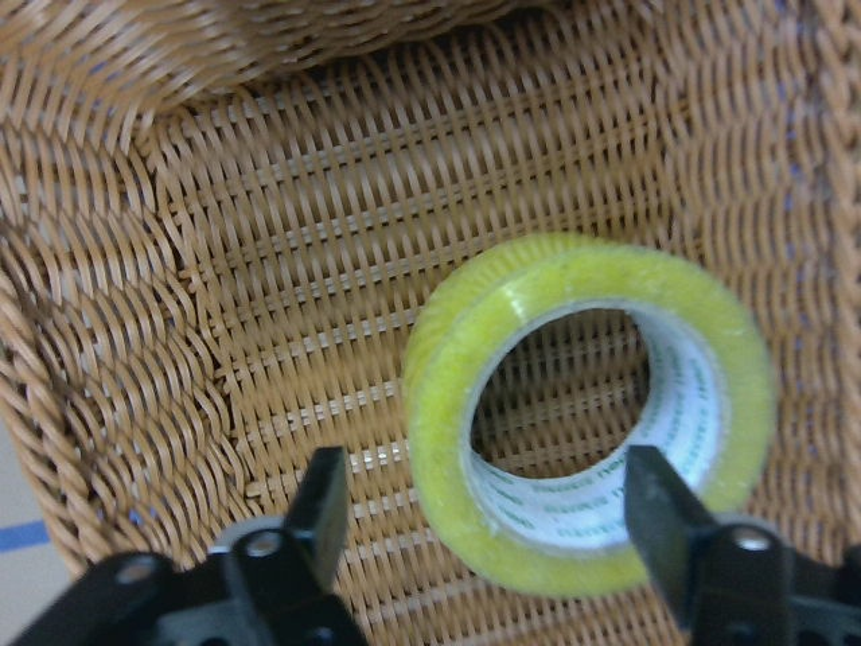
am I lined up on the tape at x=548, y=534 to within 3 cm nope
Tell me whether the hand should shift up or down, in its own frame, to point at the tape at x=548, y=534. down
